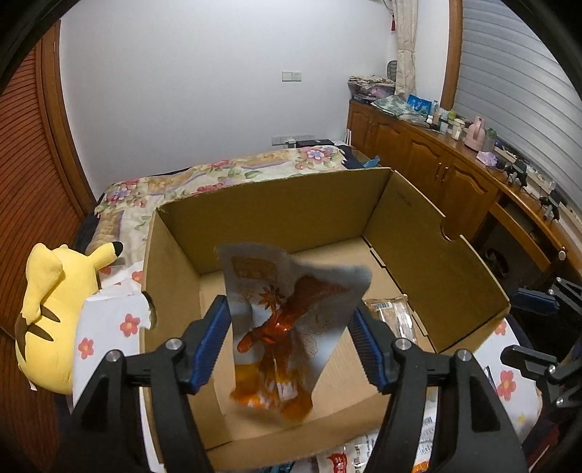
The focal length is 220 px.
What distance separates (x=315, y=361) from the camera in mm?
106

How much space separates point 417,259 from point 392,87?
1.957 meters

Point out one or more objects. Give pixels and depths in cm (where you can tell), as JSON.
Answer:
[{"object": "open cardboard box", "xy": [291, 204], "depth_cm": 26.7}, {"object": "bed", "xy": [218, 175], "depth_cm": 104.7}, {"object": "yellow plush toy", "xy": [55, 302]}]

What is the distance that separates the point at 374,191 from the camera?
0.296 m

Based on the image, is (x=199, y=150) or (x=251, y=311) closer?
(x=251, y=311)

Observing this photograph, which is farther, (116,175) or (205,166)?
(116,175)

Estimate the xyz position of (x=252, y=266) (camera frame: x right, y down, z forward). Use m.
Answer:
(-0.017, 0.011, 0.100)

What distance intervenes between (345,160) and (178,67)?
4.696 feet

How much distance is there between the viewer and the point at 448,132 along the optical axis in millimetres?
1193

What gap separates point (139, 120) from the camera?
129.7cm

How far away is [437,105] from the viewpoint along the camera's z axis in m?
1.229

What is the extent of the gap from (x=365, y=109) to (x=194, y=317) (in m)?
2.017

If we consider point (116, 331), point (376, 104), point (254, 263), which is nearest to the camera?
point (254, 263)

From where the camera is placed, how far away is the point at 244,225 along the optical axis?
0.869ft

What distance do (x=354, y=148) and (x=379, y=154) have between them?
1.181 ft

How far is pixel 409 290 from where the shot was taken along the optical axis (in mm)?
269

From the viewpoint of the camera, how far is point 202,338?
7.8 cm

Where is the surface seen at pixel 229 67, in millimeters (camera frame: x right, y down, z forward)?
(-462, -1339, 1283)
